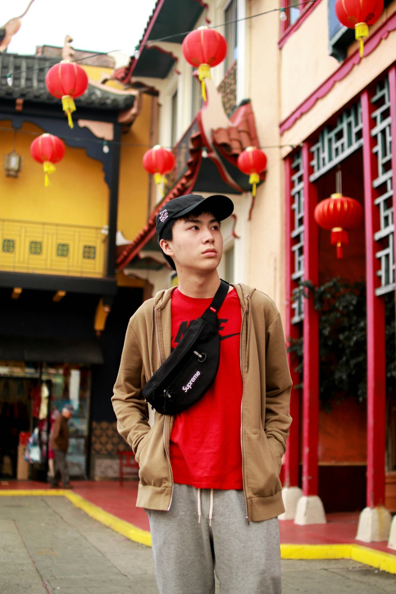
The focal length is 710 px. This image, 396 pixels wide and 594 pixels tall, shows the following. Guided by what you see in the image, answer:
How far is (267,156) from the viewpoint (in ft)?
37.2

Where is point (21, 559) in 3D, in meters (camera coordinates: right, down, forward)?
(-1.78, 2.65, 7.20)

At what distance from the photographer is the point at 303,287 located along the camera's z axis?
384 inches

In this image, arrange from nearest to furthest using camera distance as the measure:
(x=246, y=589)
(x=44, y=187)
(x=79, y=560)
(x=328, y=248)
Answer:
1. (x=246, y=589)
2. (x=79, y=560)
3. (x=328, y=248)
4. (x=44, y=187)

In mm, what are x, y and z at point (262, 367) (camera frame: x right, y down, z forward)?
(239, 263, 2652)

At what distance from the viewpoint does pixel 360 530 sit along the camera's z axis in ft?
26.0

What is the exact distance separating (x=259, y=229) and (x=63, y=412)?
692 centimetres

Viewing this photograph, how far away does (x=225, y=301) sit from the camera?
273 cm

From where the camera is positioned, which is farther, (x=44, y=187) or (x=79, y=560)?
(x=44, y=187)

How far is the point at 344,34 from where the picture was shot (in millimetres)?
8578

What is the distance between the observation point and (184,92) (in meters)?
16.8

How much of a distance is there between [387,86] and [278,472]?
21.5 feet

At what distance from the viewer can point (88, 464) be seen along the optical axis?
18.0 metres

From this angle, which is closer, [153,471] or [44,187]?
[153,471]

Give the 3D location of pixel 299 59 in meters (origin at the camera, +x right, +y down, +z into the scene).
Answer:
(1.48, -3.47, 10.42)

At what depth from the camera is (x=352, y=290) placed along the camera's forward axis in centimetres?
978

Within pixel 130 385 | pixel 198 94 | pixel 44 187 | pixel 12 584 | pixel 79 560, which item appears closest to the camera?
pixel 130 385

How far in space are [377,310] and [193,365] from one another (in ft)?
19.5

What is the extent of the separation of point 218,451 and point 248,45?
11071 millimetres

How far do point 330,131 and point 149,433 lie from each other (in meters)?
7.78

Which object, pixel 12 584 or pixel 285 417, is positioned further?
pixel 12 584

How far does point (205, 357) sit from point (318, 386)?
292 inches

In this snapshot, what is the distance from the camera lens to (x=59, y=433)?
50.4 ft
